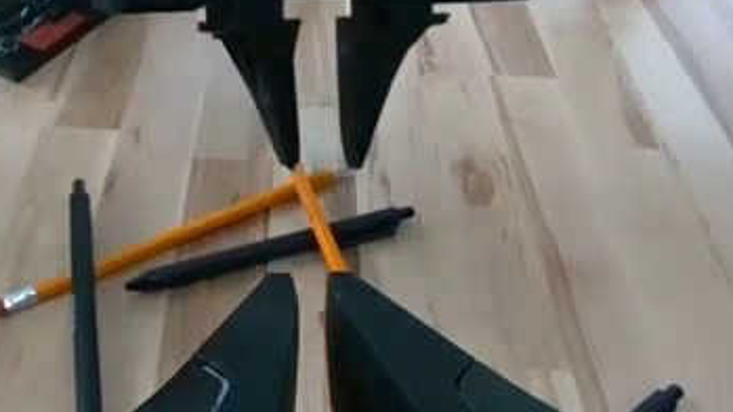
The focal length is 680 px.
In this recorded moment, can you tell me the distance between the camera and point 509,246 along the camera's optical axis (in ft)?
1.141

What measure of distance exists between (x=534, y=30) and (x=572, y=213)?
17.2 cm

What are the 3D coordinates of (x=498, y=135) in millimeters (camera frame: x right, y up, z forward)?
(73, 40, 404)

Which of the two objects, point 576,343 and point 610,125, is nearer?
point 576,343

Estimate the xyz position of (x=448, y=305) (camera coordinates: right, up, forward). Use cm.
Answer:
(3.5, -4.5, 31.8)

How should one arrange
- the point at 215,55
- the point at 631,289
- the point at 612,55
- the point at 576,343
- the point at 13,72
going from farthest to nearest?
1. the point at 612,55
2. the point at 215,55
3. the point at 13,72
4. the point at 631,289
5. the point at 576,343

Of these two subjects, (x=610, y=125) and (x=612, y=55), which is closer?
(x=610, y=125)

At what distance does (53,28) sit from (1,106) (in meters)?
0.068

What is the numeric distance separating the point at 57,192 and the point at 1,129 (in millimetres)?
63

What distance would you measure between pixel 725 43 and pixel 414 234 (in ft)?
0.988

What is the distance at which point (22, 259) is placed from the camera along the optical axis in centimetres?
29.7

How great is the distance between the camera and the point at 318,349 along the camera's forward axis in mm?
291

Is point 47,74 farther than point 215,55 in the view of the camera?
No

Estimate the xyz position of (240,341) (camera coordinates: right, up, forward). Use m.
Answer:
(-0.015, -0.016, 0.078)

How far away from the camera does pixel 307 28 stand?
0.458 meters

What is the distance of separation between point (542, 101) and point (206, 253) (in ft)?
0.758

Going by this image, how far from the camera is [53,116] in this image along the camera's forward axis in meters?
0.365

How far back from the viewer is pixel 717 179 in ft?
1.323

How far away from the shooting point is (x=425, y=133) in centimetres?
39.7

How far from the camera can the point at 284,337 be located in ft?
0.263

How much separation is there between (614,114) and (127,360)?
0.317 m

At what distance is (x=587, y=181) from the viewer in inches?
15.26

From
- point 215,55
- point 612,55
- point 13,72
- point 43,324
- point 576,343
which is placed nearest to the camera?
point 43,324
